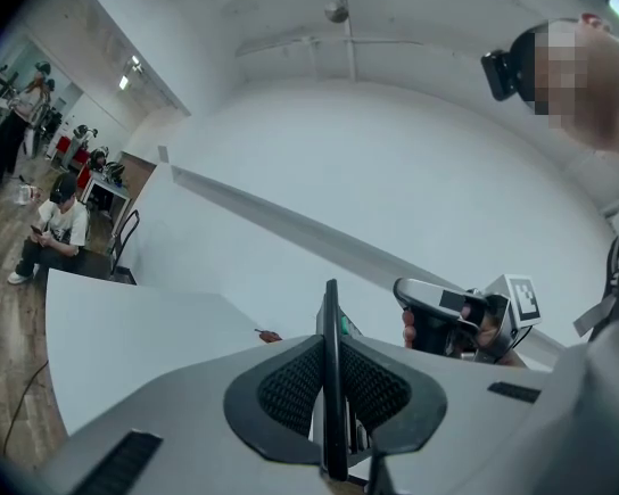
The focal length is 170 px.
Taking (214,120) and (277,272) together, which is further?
(214,120)

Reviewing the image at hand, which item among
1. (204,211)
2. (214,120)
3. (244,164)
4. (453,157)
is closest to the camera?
(453,157)

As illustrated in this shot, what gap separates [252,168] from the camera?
1092 millimetres

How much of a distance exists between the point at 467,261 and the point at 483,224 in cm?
22.5

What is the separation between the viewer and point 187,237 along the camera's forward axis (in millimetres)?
1316

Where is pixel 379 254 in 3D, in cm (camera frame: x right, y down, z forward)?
(34.3, 3.2, 79.9)

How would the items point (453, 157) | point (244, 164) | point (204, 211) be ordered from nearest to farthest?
point (453, 157)
point (244, 164)
point (204, 211)

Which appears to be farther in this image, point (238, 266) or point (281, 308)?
point (238, 266)

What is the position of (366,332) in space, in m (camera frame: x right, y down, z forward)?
(0.283, 0.428, 0.770)

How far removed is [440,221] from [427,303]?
74.3cm

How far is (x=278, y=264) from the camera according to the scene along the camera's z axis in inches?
39.47

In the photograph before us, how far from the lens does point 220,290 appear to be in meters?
1.086

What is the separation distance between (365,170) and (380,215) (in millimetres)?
282

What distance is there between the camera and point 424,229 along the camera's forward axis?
0.682 meters

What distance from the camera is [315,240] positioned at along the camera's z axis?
3.181 feet

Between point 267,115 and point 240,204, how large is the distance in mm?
834

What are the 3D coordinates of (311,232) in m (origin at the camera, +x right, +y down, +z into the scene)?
(0.009, -0.086, 0.989)

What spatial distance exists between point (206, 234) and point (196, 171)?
597 mm

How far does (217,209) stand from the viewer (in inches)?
50.23

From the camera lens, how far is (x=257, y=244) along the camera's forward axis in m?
1.080

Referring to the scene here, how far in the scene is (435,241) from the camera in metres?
0.655

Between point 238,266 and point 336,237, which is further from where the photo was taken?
point 238,266

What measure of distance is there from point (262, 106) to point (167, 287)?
6.060ft
